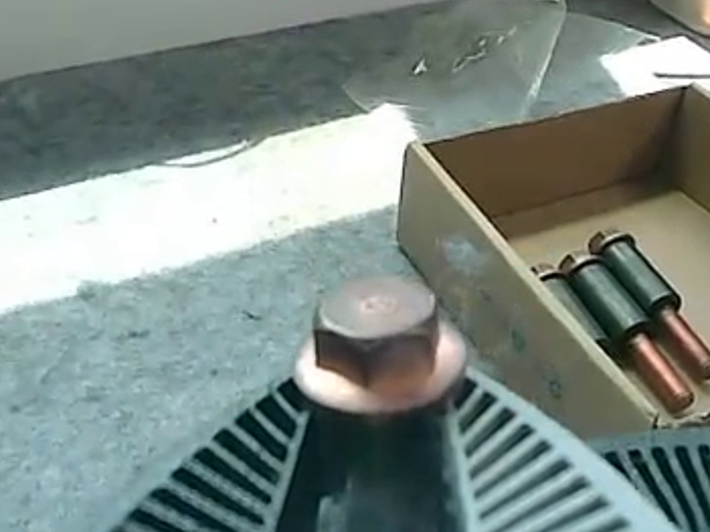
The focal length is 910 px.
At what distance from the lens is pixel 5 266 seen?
1.214ft

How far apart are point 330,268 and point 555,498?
28.7 cm

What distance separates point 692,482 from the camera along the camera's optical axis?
129 millimetres

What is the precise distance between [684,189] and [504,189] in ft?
0.312

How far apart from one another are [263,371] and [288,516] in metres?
0.233

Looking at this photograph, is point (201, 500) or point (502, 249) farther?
point (502, 249)

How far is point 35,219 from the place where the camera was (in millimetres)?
393

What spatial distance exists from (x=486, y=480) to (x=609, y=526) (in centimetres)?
1.4

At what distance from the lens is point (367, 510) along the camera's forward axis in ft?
0.394

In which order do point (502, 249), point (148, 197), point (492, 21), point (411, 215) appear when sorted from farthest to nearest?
point (492, 21)
point (148, 197)
point (411, 215)
point (502, 249)

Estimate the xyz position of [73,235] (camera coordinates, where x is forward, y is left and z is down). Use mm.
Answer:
(386, 116, -13)

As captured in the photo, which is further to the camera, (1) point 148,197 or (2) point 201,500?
(1) point 148,197

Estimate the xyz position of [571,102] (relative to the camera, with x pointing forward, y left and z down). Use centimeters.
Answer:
(49.0, -11.8, -9.0)

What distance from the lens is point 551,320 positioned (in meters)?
0.287

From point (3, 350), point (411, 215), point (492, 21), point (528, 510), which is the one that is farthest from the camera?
point (492, 21)

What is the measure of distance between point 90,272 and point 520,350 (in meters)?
0.174

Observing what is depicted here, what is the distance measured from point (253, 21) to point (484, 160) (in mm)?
209

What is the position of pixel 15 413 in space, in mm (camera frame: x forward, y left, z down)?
(313, 112, 49)

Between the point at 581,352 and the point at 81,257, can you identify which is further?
the point at 81,257

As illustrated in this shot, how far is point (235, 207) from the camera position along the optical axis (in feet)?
1.331

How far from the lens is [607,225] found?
0.405 meters

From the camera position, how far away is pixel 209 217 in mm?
400

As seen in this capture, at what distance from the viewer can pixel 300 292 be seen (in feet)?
1.195
